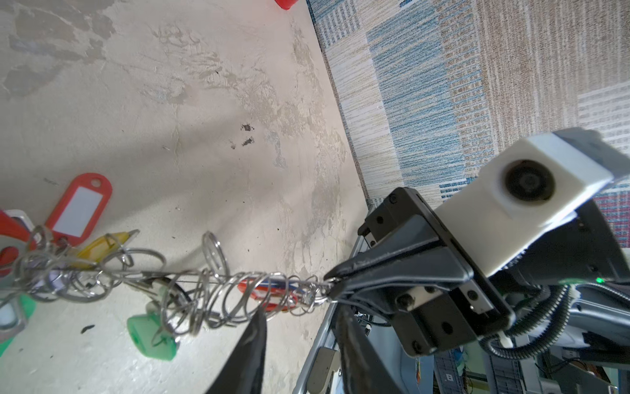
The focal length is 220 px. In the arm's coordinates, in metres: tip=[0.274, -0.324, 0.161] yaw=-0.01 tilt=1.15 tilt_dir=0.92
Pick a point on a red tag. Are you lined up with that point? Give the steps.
Red tag: pixel (75, 215)
Spot straight below the gripper: (152, 300)
Gap right in the picture ≈ -0.058 m
Gap up in the picture ≈ 0.052 m
Picture right, in the arm's axes = (cos(yaw), sin(yaw)) = (cos(-0.01), sin(-0.01)) = (1.000, -0.010)
Picture up, in the arm's axes = (-sin(yaw), cos(yaw)) = (0.010, 1.000)
Move = gap right × picture right + gap up × picture up = -0.058 × (1.000, -0.010) + 0.052 × (0.010, 1.000) = (-0.057, 0.053) m
New position = tip + move = (0.274, -0.324) + (-0.057, 0.053) = (0.217, -0.271) m
Length of the move = √((-0.057)² + 0.053²) = 0.078 m
Lined up (within 0.02 m)? 0.078 ≥ 0.02, so no
